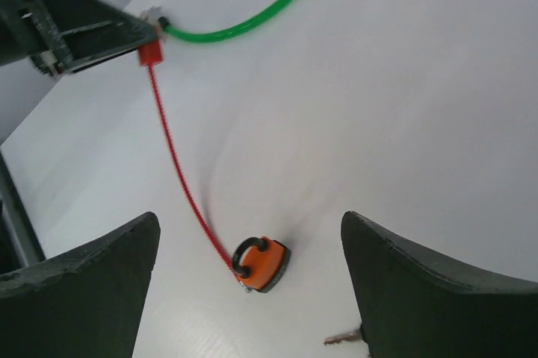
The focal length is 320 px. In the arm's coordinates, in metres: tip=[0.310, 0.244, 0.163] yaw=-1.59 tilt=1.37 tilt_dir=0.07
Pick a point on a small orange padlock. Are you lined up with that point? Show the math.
Small orange padlock: at (259, 270)
Where the gripper would land if it went straight down: (324, 273)
Error right in the image: about -0.044 m
Error up in the image: about 0.000 m
Image right, in the arm's axes = (cos(yaw), sin(yaw)) = (cos(-1.59), sin(-1.59)) = (-0.019, -1.000)
Image up, in the arm's axes = (-sin(yaw), cos(yaw)) = (1.000, -0.019)
Move = error right * image right + error up * image up = -0.044 * (-0.019, -1.000) + 0.000 * (1.000, -0.019) = (0.001, 0.044) m
Goal = tip + move = (0.310, 0.244) + (0.001, 0.044) = (0.311, 0.288) m
Distance to move = sqrt(0.001^2 + 0.044^2) = 0.044 m
Lined up (within 0.02 m)? 0.044 >= 0.02, so no
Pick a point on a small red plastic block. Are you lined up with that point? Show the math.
Small red plastic block: at (151, 57)
Where the gripper would land if it went straight down: (324, 273)
Error right in the image: about -0.110 m
Error up in the image: about 0.181 m
Image right, in the arm's axes = (cos(yaw), sin(yaw)) = (cos(-1.59), sin(-1.59)) = (-0.019, -1.000)
Image up, in the arm's axes = (-sin(yaw), cos(yaw)) = (1.000, -0.019)
Move = error right * image right + error up * image up = -0.110 * (-0.019, -1.000) + 0.181 * (1.000, -0.019) = (0.183, 0.107) m
Goal = tip + move = (0.310, 0.244) + (0.183, 0.107) = (0.493, 0.351) m
Distance to move = sqrt(0.183^2 + 0.107^2) = 0.212 m
Lined up (within 0.02 m)? 0.212 >= 0.02, so no
